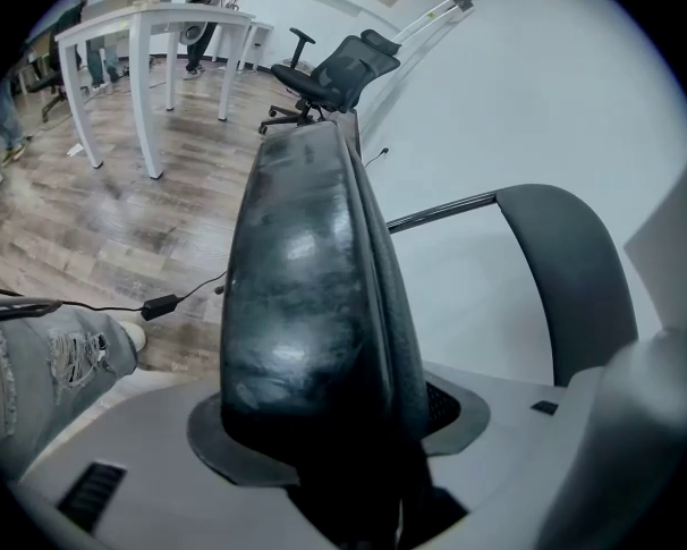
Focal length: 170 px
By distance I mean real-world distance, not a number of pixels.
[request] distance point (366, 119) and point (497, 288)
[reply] It comes to 202.7 cm.
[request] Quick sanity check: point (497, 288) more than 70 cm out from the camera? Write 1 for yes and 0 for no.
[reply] 0
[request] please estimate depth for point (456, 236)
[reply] Approximately 48.8 cm.
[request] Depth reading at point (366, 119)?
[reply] Maybe 145.5 cm.
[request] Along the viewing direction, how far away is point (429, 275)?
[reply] Maybe 55.1 cm.
